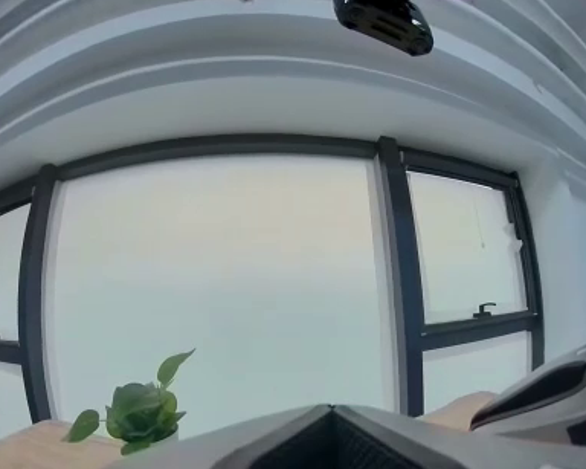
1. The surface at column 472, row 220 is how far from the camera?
95cm
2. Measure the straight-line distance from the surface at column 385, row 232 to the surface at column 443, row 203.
36cm
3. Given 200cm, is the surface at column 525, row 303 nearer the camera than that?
yes
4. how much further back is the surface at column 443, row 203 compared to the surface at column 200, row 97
20cm
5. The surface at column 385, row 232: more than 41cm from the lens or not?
yes
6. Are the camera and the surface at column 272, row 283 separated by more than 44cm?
yes
